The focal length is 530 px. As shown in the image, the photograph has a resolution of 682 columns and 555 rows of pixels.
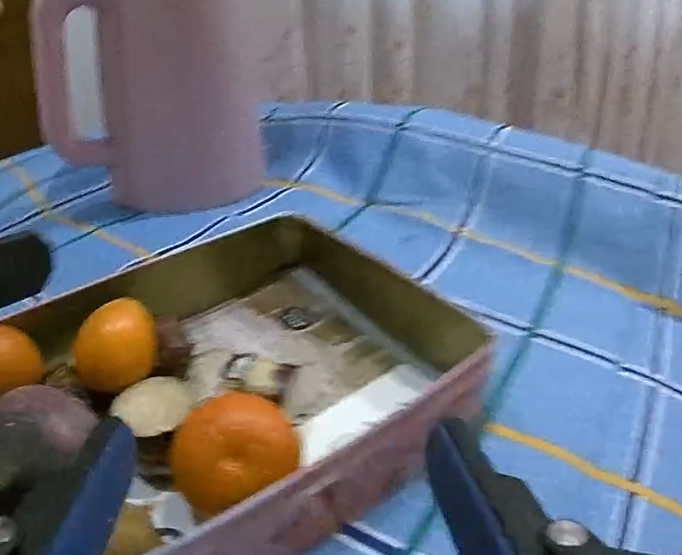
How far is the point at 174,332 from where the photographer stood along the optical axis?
0.228m

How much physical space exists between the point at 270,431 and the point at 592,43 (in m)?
1.461

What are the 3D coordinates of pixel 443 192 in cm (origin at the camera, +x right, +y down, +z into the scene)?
(7.9, -6.5, 39.4)

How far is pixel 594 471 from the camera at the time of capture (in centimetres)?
19.9

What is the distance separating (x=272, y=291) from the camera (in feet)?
0.989

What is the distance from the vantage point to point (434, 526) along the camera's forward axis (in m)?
0.181

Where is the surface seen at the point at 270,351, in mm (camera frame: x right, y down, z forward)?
(-35, 37, 262)

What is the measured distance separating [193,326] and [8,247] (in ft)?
0.521

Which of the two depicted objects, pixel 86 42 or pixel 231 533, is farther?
pixel 86 42

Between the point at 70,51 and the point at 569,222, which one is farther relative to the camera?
the point at 70,51

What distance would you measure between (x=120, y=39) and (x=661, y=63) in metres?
1.737

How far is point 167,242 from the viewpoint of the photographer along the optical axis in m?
0.352

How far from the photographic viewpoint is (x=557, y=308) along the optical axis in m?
0.301

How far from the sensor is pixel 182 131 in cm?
38.1

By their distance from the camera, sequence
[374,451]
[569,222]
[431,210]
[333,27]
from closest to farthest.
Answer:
1. [374,451]
2. [569,222]
3. [431,210]
4. [333,27]

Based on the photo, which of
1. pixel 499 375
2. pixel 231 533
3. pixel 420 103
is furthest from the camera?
pixel 420 103

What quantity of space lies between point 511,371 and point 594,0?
4.476 ft

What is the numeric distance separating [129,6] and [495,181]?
0.300 metres

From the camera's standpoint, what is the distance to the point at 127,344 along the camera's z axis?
199mm

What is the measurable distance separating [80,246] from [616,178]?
0.395 m

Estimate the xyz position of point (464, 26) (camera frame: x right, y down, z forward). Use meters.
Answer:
(0.302, -0.585, 1.117)

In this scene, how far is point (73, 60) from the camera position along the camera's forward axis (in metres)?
0.879

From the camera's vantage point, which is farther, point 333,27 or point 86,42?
point 333,27
